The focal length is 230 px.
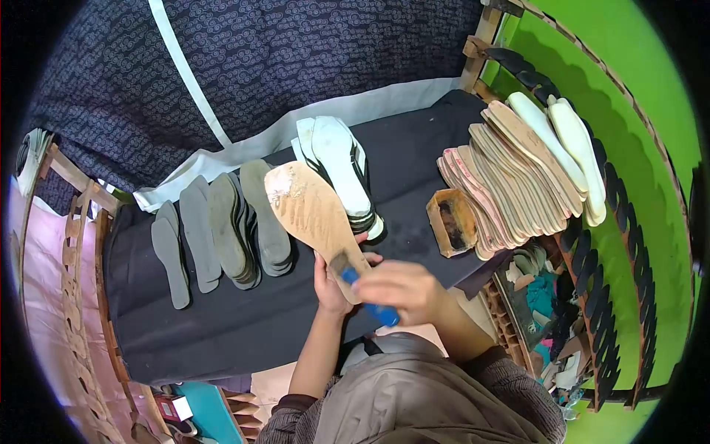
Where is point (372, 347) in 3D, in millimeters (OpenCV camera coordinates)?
(25, 265, 418)

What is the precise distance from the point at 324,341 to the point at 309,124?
44.0 cm

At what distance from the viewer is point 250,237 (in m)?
0.43

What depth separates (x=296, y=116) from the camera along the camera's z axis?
2.153 feet

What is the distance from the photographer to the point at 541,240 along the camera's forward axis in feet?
2.39

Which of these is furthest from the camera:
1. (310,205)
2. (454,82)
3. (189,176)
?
(454,82)

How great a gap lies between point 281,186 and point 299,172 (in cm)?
3.4

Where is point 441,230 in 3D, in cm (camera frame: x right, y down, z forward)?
(15.3, 2.1, 41.2)

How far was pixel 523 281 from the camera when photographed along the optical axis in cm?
65.7

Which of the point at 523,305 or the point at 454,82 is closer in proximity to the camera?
the point at 523,305

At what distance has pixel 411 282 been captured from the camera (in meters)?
0.21

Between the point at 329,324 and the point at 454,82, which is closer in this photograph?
the point at 329,324

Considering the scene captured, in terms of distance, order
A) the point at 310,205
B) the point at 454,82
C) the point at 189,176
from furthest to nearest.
1. the point at 454,82
2. the point at 189,176
3. the point at 310,205

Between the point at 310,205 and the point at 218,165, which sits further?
the point at 218,165

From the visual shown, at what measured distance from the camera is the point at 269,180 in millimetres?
306

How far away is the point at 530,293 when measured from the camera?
0.65 metres

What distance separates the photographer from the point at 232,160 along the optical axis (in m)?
0.64

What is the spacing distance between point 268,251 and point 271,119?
1.398ft

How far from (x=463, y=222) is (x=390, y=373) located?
327mm

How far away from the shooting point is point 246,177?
0.45m

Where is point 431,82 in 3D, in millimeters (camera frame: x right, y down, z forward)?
(289, -558, 774)

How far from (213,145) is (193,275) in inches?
14.69

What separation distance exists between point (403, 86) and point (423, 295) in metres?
0.80
